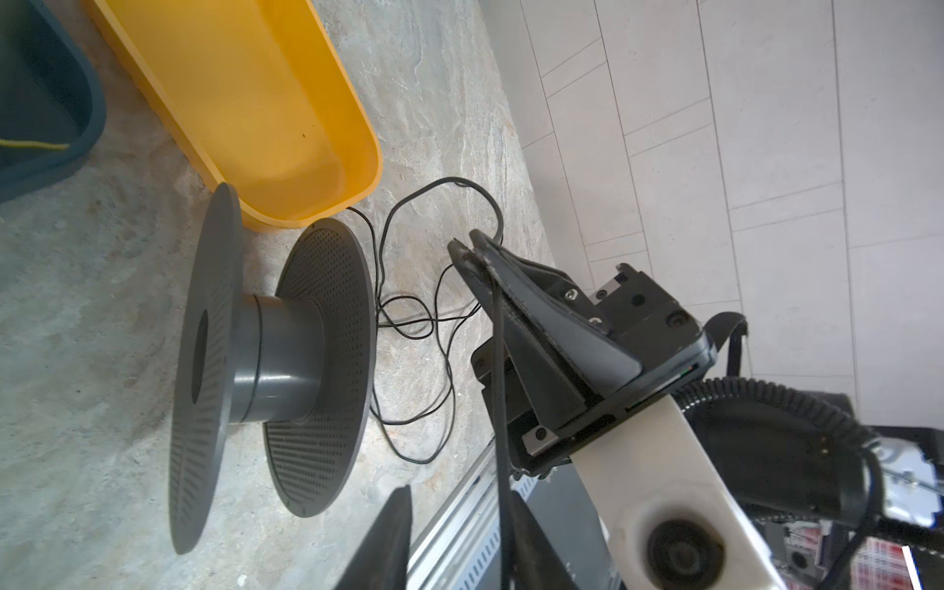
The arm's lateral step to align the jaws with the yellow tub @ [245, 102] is 20.0 cm left.
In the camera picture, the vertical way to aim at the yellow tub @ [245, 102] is up.
